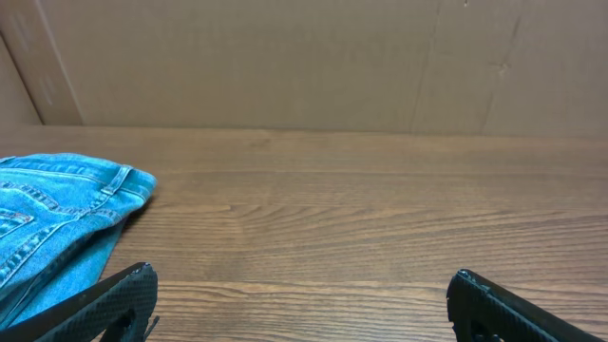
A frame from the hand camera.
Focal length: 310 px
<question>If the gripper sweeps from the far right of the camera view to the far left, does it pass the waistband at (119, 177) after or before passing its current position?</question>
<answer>after</answer>
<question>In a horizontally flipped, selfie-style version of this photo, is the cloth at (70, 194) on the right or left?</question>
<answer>right</answer>
